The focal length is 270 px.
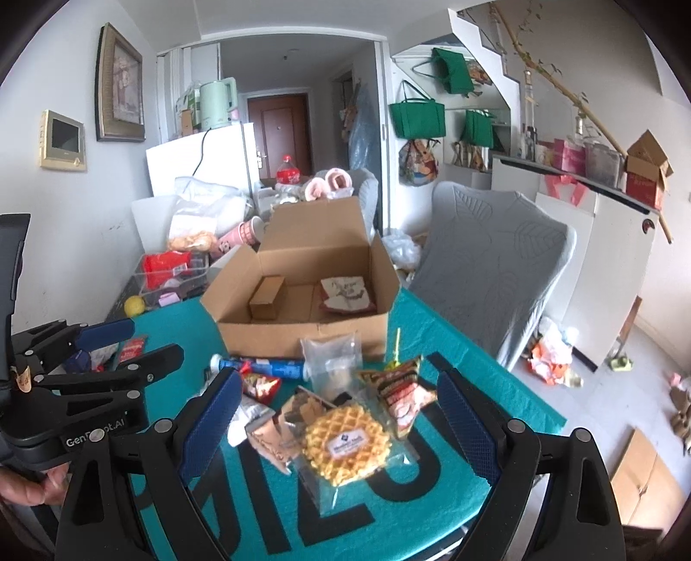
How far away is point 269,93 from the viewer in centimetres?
294.0

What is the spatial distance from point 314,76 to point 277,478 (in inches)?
149.06

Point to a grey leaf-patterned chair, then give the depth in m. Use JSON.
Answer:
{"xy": [496, 276], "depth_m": 0.523}

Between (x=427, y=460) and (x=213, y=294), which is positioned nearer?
(x=427, y=460)

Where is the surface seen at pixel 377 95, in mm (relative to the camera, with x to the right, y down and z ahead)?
(297, -1579, 1657)

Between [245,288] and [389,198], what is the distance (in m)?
1.911

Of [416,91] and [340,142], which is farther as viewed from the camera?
[340,142]

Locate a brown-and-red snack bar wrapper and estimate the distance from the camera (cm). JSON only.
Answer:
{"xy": [399, 388], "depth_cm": 26.9}

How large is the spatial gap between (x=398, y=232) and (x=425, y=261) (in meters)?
1.489

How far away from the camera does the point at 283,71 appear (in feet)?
7.236

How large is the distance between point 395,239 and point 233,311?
1867 mm

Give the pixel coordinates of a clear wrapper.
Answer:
(345, 439)

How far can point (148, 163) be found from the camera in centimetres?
83.9

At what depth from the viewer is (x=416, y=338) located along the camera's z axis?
1.349 feet

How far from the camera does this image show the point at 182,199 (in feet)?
1.865

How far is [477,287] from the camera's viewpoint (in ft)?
1.858

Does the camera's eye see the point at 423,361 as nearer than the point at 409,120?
Yes

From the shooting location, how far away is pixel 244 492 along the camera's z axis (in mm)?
214

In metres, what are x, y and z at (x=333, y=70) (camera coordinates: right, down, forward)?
(-0.083, -2.670, 2.326)

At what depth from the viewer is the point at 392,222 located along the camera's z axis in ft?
7.267
